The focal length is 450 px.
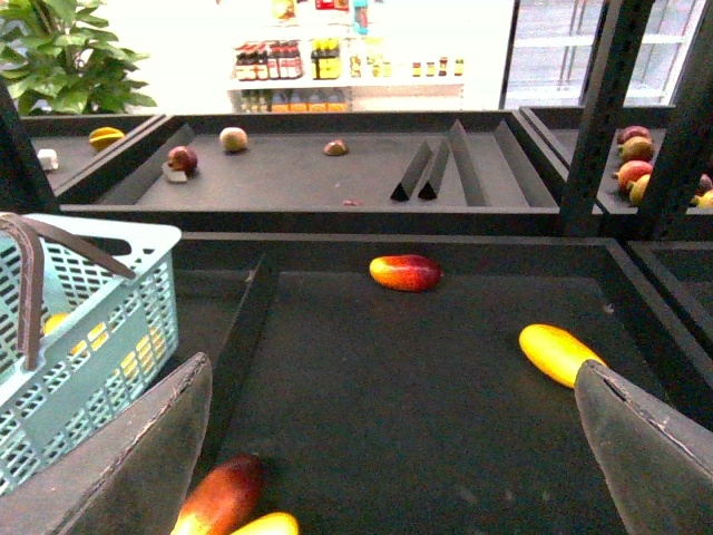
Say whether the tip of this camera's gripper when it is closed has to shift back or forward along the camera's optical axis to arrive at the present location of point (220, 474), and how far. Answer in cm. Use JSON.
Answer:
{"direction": "forward", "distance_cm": 36.3}

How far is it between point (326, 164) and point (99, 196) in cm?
62.5

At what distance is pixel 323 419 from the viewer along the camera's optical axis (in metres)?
0.58

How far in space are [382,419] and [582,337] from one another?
349 millimetres

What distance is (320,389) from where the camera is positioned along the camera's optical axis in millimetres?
621

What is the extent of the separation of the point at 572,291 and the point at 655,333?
17.4 cm

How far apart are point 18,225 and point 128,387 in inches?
10.41

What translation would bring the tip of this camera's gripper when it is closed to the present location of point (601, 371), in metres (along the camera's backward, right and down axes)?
(0.008, 0.043, -0.002)

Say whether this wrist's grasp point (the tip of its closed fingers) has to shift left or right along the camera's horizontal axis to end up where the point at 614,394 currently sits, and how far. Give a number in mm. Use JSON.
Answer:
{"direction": "right", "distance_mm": 43}

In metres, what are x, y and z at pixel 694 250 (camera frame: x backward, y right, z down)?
(-0.777, 0.597, -0.040)

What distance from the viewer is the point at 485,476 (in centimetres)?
50.9

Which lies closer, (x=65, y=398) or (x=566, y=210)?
(x=65, y=398)

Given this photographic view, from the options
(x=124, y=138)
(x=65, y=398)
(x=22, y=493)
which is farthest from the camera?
(x=124, y=138)

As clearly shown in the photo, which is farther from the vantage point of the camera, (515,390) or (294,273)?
(294,273)

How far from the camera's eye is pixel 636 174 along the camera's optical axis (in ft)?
3.60

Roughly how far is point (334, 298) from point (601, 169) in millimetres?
524

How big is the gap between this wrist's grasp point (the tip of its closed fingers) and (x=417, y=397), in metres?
0.53

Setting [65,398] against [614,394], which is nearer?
[614,394]

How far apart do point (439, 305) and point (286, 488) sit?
39.4cm

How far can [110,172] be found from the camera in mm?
1217

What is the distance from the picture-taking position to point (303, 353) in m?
0.68

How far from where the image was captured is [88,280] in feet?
2.09

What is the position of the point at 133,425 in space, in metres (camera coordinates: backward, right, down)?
(-0.075, -0.038, 0.026)

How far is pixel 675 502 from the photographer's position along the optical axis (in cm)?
7.3

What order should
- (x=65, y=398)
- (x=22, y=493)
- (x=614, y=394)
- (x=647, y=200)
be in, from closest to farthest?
(x=22, y=493)
(x=614, y=394)
(x=65, y=398)
(x=647, y=200)

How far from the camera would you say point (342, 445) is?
54.6cm

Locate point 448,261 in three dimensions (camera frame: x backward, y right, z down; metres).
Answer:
(-0.834, 0.171, -0.021)
